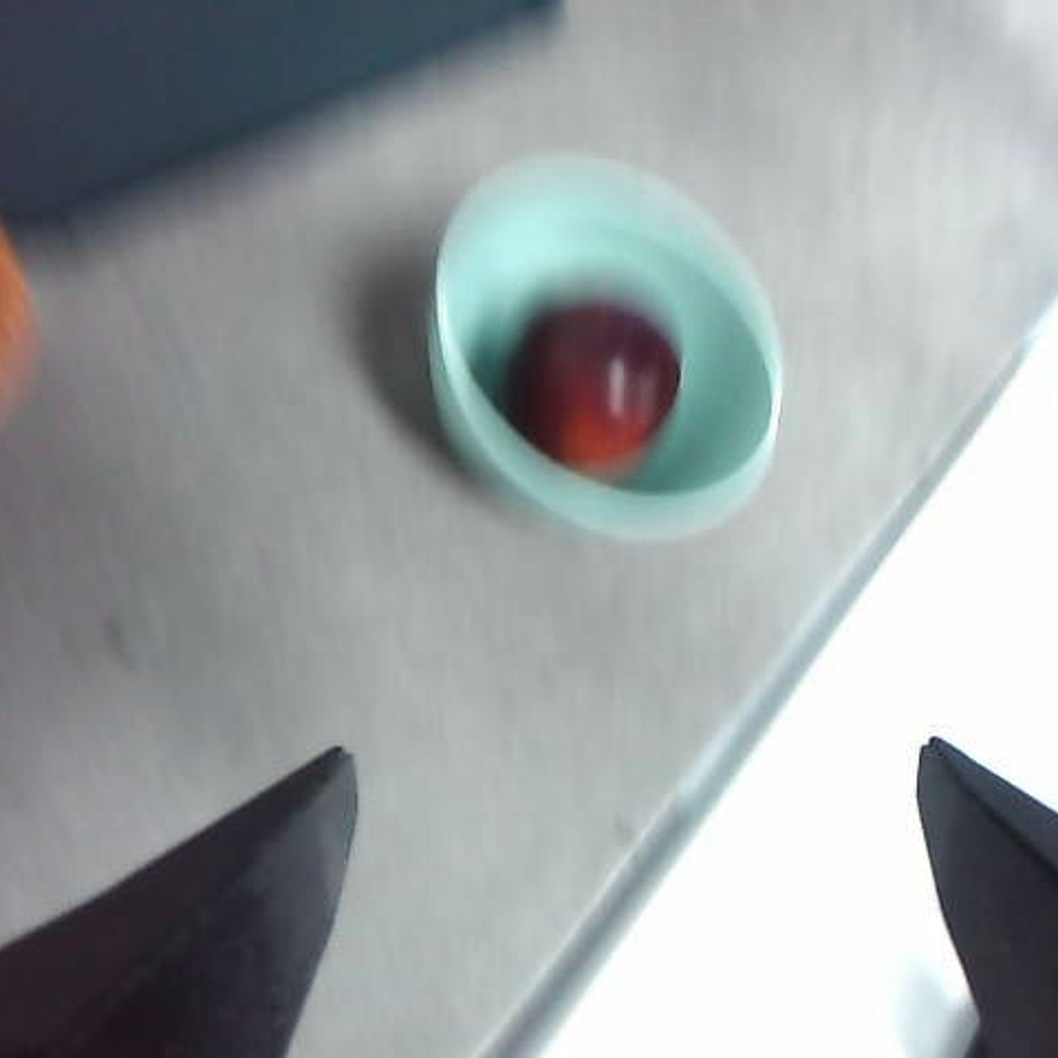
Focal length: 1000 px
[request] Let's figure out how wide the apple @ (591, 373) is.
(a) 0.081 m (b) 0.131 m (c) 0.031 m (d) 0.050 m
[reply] d
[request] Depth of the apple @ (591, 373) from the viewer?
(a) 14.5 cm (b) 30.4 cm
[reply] b
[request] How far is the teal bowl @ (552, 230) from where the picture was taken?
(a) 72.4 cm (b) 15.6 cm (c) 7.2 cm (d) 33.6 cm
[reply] d
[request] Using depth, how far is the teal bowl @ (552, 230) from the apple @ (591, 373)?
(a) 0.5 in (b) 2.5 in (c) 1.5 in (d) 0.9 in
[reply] b
